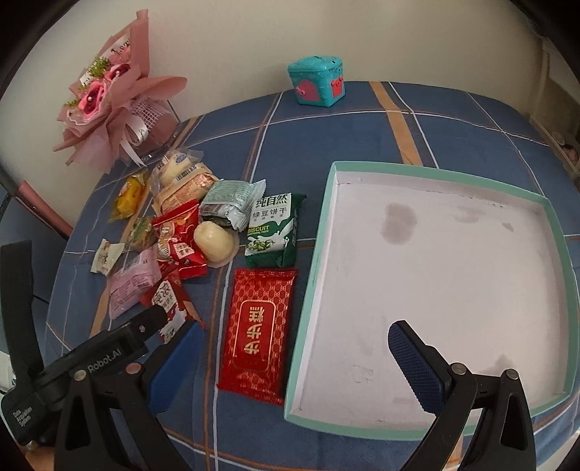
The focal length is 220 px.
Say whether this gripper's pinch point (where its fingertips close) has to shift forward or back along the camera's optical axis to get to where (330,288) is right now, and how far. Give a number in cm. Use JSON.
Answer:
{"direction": "forward", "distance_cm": 5.6}

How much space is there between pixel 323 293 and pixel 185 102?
1.831ft

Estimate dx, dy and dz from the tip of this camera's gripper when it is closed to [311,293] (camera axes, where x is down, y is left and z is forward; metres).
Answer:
(-0.008, -0.012, 0.036)

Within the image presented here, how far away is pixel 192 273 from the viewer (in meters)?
0.211

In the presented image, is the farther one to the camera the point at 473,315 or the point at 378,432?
the point at 473,315

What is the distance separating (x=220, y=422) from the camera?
149mm

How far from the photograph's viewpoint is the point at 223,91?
400 mm

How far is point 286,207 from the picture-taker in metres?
0.205

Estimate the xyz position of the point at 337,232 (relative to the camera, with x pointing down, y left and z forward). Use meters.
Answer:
(-0.022, -0.041, 0.207)

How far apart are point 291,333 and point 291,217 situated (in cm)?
10.2

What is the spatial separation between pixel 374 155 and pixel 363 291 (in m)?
0.173

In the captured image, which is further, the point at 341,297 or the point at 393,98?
the point at 393,98

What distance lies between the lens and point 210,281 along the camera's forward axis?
219mm

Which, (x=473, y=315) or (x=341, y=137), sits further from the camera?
(x=341, y=137)

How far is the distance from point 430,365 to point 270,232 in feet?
0.528

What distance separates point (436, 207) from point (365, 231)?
0.280 feet

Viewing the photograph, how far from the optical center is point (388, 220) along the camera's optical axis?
0.200 metres

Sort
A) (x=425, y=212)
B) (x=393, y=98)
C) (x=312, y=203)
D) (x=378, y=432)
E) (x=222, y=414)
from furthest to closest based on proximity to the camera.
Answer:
(x=393, y=98) → (x=312, y=203) → (x=425, y=212) → (x=222, y=414) → (x=378, y=432)

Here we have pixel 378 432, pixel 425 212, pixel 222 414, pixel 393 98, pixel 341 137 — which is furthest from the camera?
pixel 393 98

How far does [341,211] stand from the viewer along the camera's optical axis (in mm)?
216

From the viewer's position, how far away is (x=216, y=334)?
7.54 inches

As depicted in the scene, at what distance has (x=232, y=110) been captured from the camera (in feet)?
1.330

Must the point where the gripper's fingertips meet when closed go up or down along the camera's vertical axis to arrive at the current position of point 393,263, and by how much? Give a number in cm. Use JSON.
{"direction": "up", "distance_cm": 2.9}

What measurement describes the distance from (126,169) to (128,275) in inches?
17.21

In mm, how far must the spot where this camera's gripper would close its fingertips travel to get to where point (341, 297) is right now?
63

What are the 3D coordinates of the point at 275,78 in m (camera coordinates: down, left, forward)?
(-0.386, 0.040, 0.375)

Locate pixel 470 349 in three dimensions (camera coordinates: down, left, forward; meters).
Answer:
(0.079, -0.146, 0.128)
